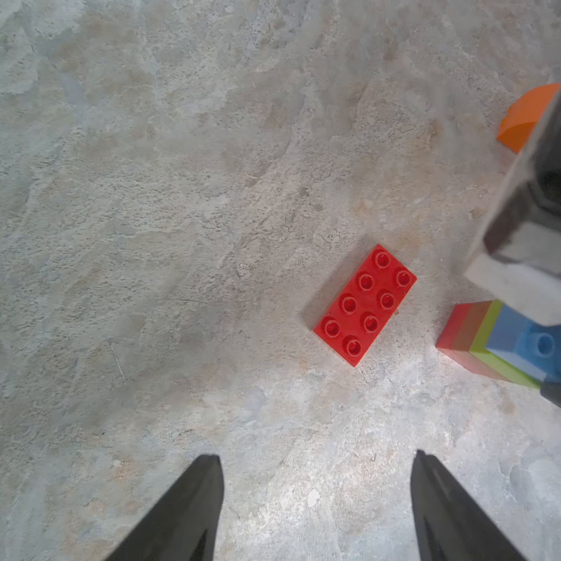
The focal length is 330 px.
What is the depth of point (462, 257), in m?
0.22
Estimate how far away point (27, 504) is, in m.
0.17
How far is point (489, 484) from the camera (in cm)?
20.8
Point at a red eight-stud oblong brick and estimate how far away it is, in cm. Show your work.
Position in the image: (364, 305)
Edge pixels: (333, 350), (398, 260)
Size in the image = √((398 − 333)² + (350 − 260)²) = 111 px
True size ≈ 6.2 cm
Depth = focal length × true size / size in the image = 330 × 6.2 / 111 = 18.4 cm
